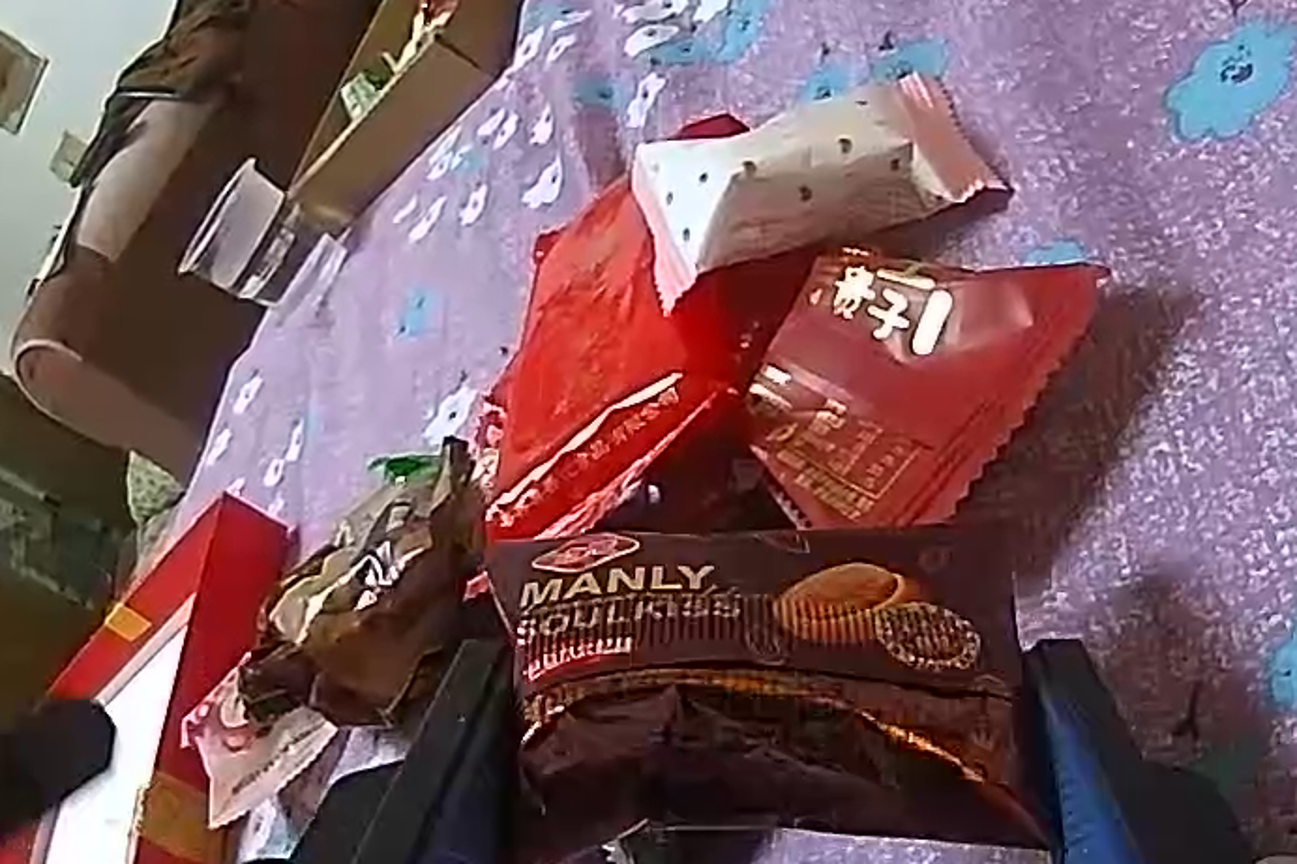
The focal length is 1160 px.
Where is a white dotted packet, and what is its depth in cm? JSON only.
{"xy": [812, 186], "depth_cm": 20.1}
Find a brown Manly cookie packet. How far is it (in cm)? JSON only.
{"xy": [765, 673], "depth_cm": 11.0}
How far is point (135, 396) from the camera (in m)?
1.384
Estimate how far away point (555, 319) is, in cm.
23.9
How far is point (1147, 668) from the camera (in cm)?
13.1
